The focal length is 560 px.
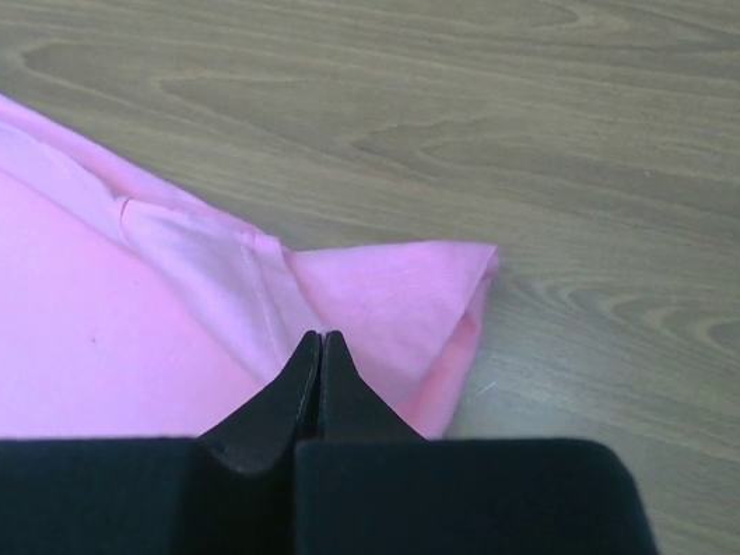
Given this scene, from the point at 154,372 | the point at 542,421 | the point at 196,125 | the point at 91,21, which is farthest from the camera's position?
the point at 91,21

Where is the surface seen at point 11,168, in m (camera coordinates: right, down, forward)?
(-0.229, -0.070, 0.340)

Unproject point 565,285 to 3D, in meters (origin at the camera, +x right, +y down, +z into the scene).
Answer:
(0.101, 0.004, 0.290)

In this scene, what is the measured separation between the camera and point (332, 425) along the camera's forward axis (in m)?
0.084

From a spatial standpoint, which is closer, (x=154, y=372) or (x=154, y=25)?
(x=154, y=372)

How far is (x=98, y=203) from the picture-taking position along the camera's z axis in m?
0.315

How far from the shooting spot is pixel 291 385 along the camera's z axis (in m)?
0.104

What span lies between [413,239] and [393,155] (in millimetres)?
51

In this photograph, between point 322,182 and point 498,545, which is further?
point 322,182

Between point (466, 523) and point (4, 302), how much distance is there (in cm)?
36.5

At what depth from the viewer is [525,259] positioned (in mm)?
295

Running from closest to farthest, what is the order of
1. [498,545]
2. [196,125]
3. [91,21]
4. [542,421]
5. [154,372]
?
[498,545]
[542,421]
[154,372]
[196,125]
[91,21]

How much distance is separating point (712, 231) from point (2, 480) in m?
0.326

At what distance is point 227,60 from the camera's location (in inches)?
13.46

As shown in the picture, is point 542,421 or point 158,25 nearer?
point 542,421

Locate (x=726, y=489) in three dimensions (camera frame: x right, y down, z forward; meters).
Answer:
(0.165, 0.099, 0.262)

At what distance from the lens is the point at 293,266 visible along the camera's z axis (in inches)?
11.83

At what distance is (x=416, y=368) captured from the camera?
0.284 meters

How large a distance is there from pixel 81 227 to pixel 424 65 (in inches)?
8.96

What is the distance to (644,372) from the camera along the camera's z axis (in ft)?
0.909

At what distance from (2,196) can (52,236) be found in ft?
0.161

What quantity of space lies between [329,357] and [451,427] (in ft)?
0.571

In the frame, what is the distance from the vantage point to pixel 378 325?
290mm
